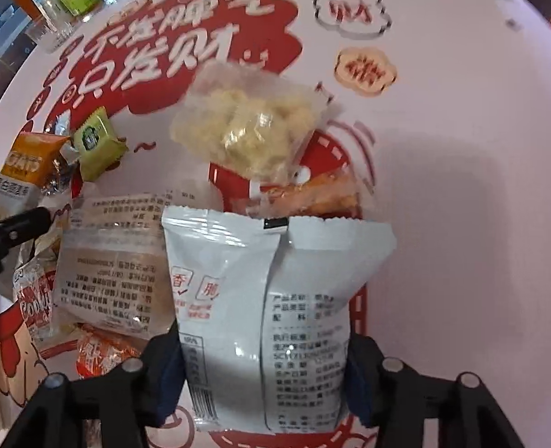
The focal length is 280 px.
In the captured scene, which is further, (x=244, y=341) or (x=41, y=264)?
(x=41, y=264)

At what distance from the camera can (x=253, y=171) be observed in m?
0.15

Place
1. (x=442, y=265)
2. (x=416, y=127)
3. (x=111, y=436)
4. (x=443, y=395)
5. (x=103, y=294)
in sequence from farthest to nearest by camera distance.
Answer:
(x=416, y=127)
(x=442, y=265)
(x=103, y=294)
(x=443, y=395)
(x=111, y=436)

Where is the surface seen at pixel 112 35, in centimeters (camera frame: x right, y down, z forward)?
(-22.7, -27.4, 28.0)

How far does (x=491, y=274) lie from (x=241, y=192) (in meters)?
0.16

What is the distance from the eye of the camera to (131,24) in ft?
0.91

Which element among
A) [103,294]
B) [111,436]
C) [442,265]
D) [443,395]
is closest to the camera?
[111,436]

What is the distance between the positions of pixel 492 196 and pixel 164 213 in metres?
0.19

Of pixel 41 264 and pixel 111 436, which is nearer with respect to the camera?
pixel 111 436

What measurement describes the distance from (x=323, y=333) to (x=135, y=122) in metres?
0.22

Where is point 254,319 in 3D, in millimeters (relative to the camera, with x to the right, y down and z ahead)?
(-6, 30, 84)

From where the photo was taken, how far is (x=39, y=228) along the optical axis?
12.7 centimetres

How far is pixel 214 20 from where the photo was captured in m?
0.24

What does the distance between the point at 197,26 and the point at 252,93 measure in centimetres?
18.0

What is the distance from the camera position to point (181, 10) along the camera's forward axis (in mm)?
261

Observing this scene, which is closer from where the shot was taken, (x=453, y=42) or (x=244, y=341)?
(x=244, y=341)

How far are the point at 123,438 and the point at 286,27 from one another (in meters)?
0.29

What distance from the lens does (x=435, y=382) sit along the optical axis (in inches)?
2.70

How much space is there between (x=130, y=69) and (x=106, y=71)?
46 millimetres

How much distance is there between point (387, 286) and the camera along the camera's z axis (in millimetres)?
139

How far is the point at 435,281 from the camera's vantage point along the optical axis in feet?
0.44

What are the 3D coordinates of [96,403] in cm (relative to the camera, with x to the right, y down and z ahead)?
(-5.2, 5.2, 5.6)

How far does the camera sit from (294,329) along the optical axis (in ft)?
0.27
